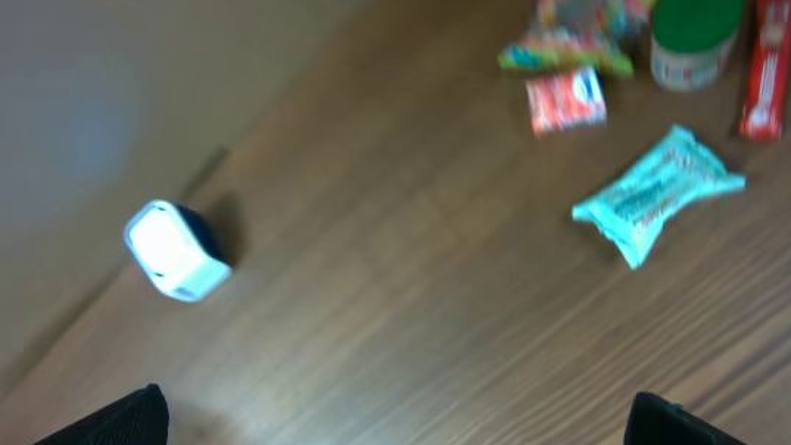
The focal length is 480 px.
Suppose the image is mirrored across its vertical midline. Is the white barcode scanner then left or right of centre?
Right
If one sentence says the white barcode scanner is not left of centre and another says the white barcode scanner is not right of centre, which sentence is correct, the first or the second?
The second
